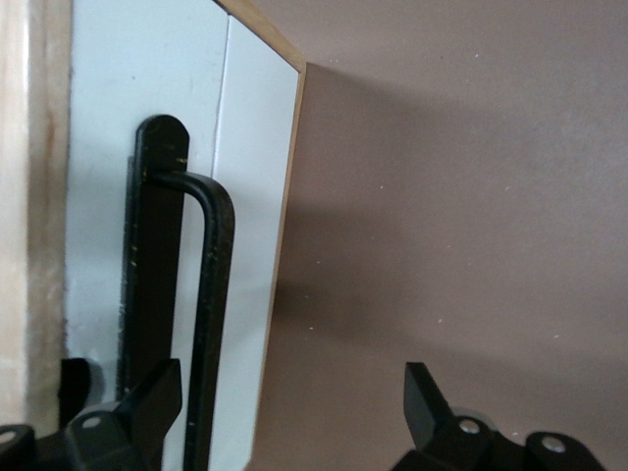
the spot at column 389, row 65 depth estimate: 10.6 inches
d(the spot at column 350, row 309, the spot at column 92, row 391): 7.6 inches
the spot at column 506, row 322 depth value: 10.6 inches
